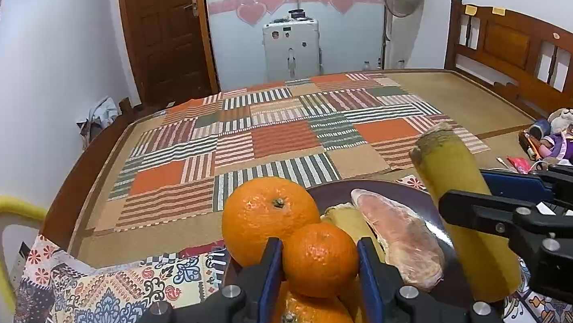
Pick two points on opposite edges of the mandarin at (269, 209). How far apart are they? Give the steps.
Actual size ~ 6.1 cm
Opposite edges: (224, 240), (303, 187)
Size in the image = sqrt((303 - 224)**2 + (240 - 187)**2) = 95 px
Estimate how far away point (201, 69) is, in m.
2.071
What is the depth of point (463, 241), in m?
0.121
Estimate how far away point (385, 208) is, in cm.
18.3
